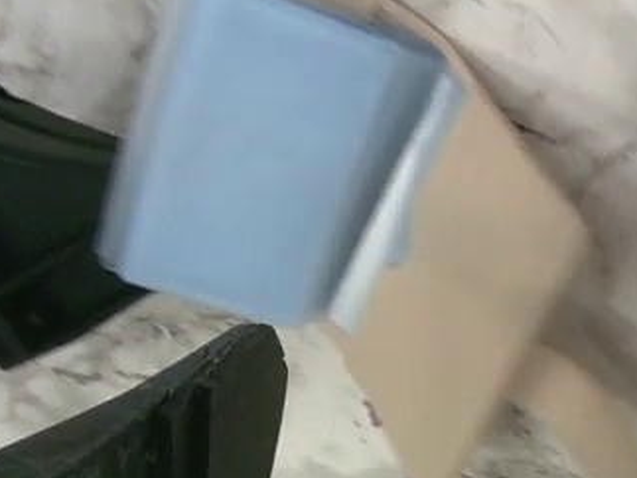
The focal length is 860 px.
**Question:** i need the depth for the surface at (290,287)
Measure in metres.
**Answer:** 0.248 metres.

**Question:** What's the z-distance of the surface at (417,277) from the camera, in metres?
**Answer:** 0.229 metres.

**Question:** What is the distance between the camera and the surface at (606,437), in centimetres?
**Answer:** 21.6 centimetres.

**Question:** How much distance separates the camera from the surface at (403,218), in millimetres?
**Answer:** 231 millimetres.

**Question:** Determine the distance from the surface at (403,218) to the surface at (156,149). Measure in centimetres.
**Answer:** 6.4 centimetres.

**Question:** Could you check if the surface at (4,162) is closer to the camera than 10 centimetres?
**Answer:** No.

